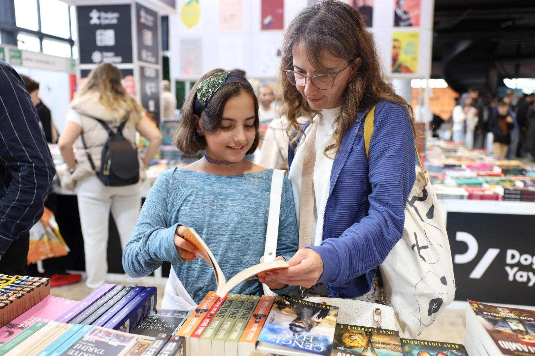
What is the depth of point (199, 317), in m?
0.892
